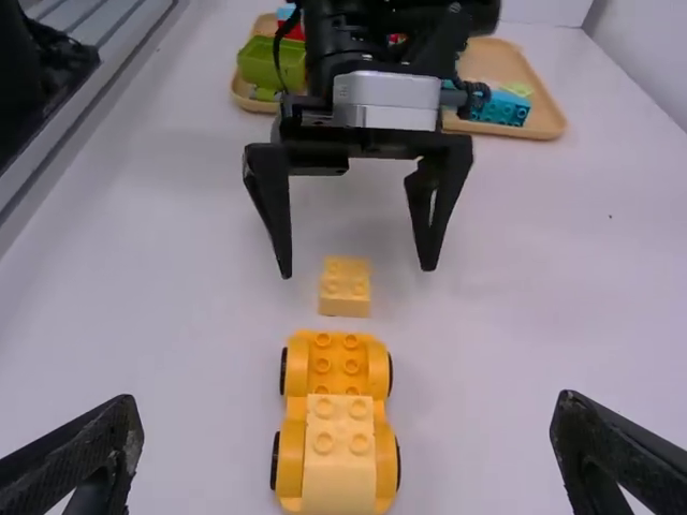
Input: In the wrist camera image, what side-to-side and up-down translation aligns the tool tip with the black wheel near (275, 445)? Tell me briefly.
Output: Just 0.034 m to the left and 0.091 m down.
Input: 0.04 m forward along the gripper axis — would that still leave it short of the pale yellow block near (339, 461)? Yes or no?
Output: yes
Input: What forward distance along the gripper's axis separates the fingertips from the black wheel near (275, 445)? Tell me briefly.
Output: That'd be 0.070 m.
Input: Could you tell me how far to the left or right the pale yellow block near (339, 461) is from the fingers? Tell me briefly.
Output: Should be 0.003 m to the left.
